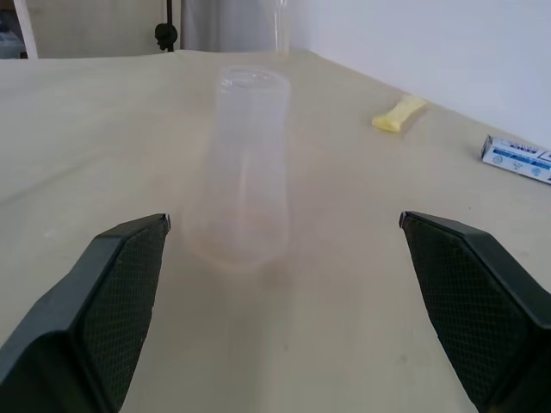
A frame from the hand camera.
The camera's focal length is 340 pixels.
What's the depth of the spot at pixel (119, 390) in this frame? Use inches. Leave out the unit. 2.6
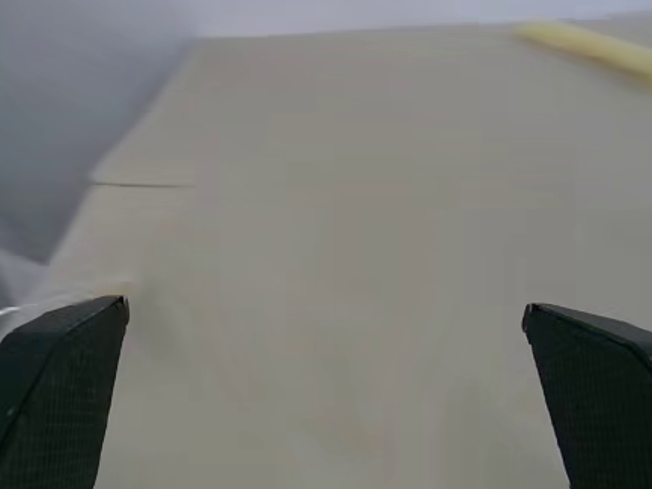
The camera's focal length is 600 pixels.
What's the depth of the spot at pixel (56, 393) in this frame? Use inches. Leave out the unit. 2.7
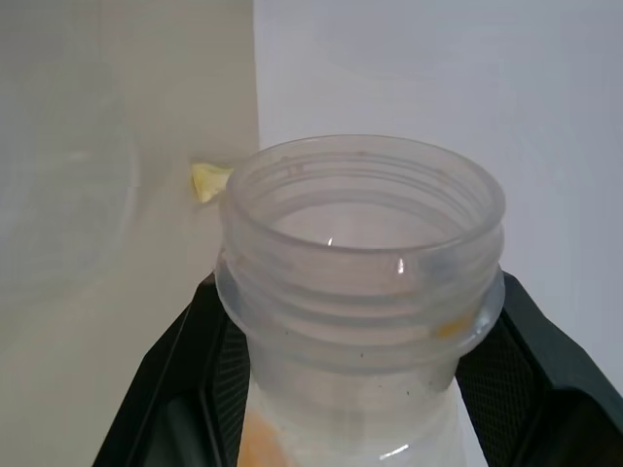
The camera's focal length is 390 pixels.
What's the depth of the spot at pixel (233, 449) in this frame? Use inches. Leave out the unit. 2.7
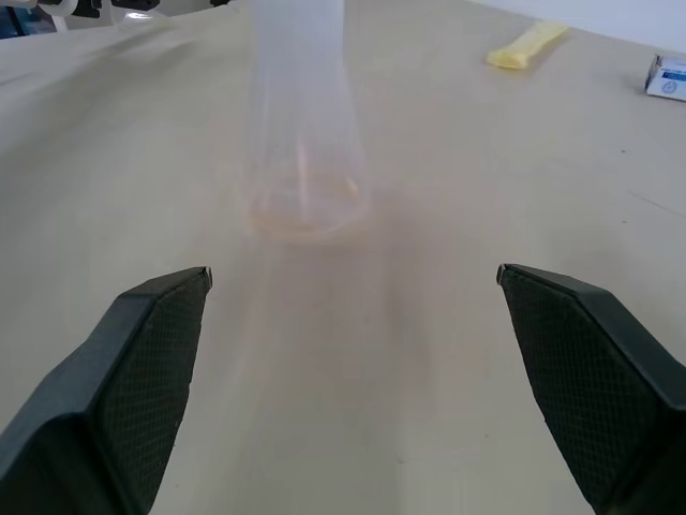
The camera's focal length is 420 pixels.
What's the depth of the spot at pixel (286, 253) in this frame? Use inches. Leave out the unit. 9.8
